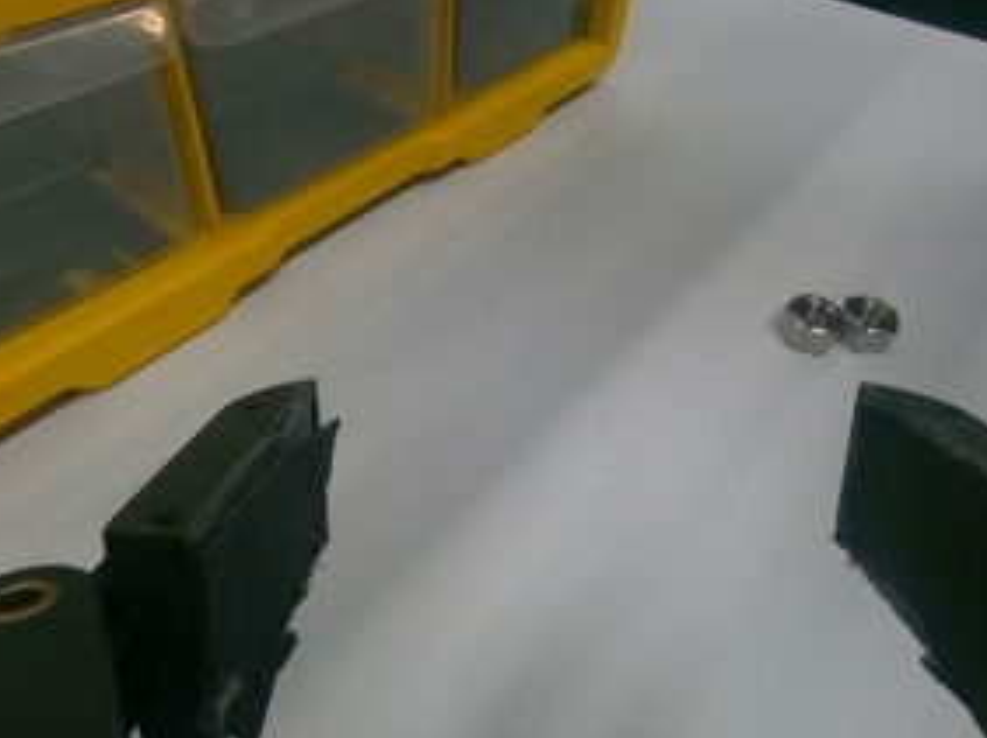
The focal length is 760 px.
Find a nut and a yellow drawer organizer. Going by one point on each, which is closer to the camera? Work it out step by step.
Nut: at (810, 320), depth: about 28.6 cm
Yellow drawer organizer: at (78, 131), depth: about 20.9 cm
Depths: 20.9 < 28.6
Closer to the camera: yellow drawer organizer
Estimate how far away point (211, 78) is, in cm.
23.3
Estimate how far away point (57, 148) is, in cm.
20.7
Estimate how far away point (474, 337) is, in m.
0.281
